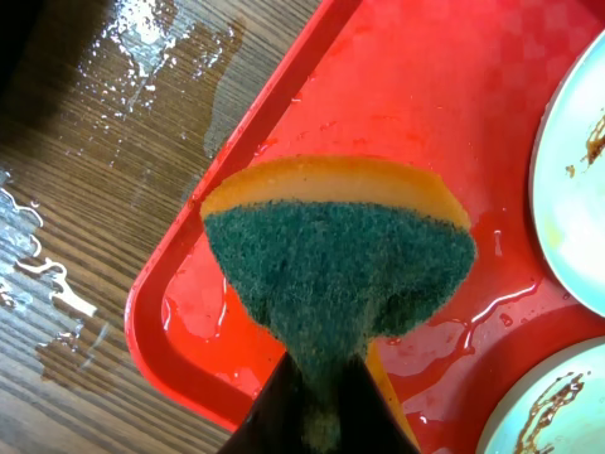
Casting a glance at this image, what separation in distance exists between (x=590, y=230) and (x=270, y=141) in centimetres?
18.1

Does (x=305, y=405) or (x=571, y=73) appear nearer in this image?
(x=305, y=405)

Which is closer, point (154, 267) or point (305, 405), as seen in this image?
point (305, 405)

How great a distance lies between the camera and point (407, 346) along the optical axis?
0.231 meters

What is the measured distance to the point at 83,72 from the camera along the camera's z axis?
7.77 inches

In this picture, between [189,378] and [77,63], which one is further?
[189,378]

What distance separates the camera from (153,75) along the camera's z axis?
19.9 centimetres

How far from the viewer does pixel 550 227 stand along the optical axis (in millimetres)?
213

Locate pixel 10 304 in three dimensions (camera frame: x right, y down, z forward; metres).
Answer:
(-0.150, 0.040, 0.217)

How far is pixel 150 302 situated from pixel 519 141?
0.210 meters

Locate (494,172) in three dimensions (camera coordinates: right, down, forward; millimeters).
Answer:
(103, -29, 214)

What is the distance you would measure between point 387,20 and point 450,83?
0.145 ft

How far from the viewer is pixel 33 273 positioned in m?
0.215

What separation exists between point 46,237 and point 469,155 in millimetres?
221

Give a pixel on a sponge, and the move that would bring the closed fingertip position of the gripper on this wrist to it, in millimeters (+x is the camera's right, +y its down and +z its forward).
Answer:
(342,273), offset (4, -25, -17)

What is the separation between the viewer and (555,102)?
0.623 ft

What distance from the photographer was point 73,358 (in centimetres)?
22.5

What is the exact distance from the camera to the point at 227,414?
222 mm
